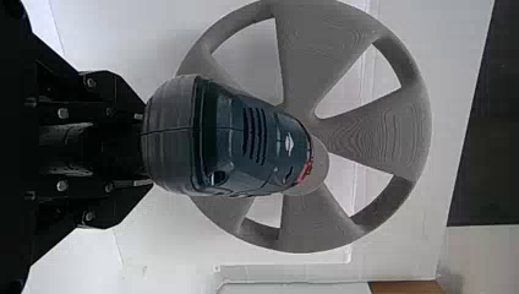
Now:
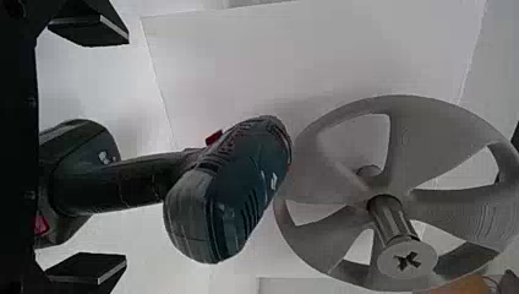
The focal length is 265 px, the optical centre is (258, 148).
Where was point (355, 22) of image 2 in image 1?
out of view
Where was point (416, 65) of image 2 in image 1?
out of view
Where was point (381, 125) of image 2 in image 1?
hidden
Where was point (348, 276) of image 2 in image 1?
[260, 237]
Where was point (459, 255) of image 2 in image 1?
[379, 199]
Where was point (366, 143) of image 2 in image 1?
[276, 83]
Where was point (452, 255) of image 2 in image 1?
[373, 202]
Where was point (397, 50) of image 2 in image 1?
out of view
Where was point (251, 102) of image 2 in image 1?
[150, 33]
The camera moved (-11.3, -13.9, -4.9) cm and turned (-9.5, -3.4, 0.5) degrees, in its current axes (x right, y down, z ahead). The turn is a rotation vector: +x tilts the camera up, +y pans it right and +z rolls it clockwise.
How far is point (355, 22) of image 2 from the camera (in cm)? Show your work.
In image 1: out of view, so can't triangulate
Depth ≈ 31.3 cm
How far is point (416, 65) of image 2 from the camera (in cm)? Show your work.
In image 1: out of view, so can't triangulate
Depth ≈ 33.0 cm
